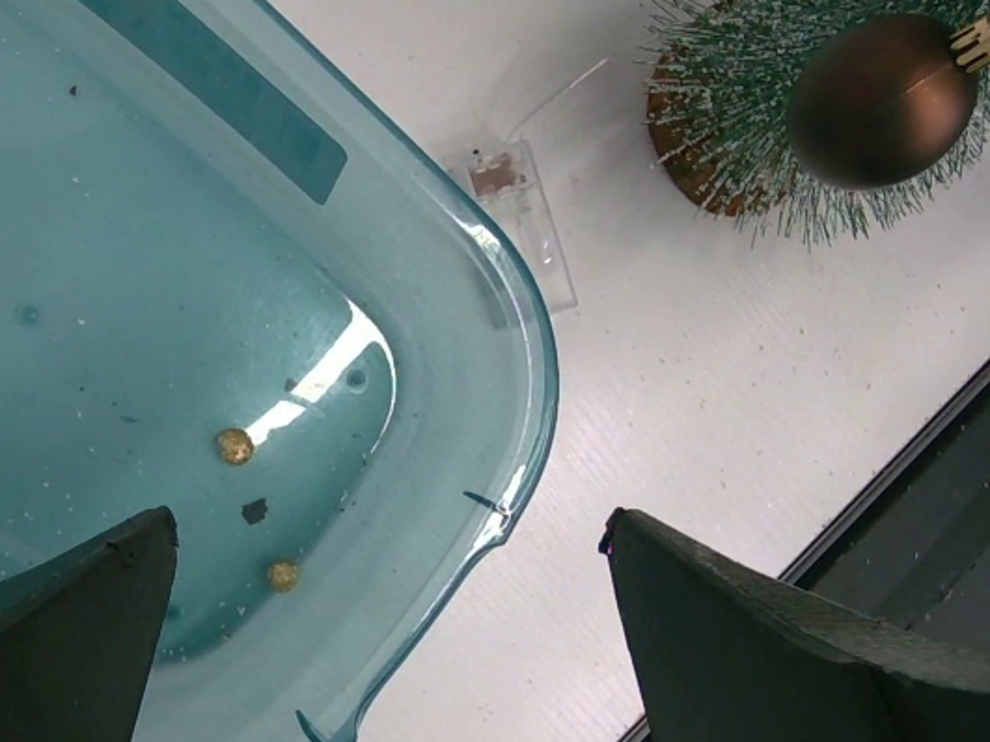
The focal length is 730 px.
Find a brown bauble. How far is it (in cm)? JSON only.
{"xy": [884, 99], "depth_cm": 19.8}
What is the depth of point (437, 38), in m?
0.324
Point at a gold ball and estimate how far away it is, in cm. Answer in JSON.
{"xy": [233, 440], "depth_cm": 30.7}
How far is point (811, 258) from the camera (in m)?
0.376
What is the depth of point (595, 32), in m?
0.340
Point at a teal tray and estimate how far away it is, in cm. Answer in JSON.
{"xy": [109, 230], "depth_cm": 29.4}
